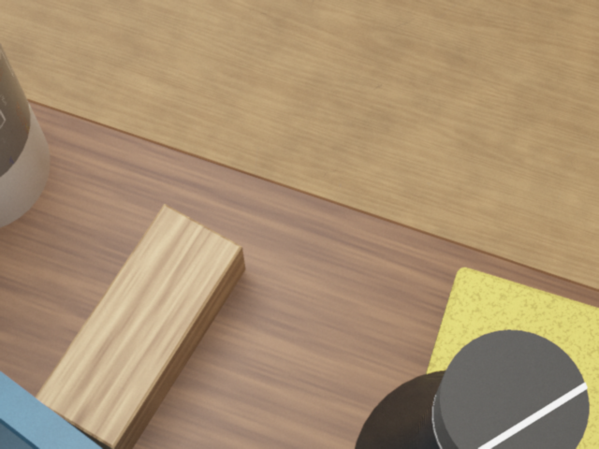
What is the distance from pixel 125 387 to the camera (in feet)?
1.50

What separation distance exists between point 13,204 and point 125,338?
0.262ft

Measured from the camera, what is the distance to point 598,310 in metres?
0.47

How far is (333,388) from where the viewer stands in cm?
48.5

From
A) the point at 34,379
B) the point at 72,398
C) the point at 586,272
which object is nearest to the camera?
the point at 72,398

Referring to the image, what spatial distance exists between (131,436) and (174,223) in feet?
0.27

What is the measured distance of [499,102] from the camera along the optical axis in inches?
47.15

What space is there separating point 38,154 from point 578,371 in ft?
0.99

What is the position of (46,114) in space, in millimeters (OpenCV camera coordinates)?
(-108, -47, 528)

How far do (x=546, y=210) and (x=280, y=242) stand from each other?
2.275 feet

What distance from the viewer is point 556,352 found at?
0.25 m

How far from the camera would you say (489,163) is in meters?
1.18

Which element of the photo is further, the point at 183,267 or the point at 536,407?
the point at 183,267

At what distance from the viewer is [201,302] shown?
0.47 m

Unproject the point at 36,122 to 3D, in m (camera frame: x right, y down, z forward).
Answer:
(-0.106, -0.041, 0.498)

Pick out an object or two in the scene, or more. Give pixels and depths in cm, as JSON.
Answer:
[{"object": "block", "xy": [143, 330], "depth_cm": 46.4}]

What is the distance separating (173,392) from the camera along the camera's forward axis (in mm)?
485
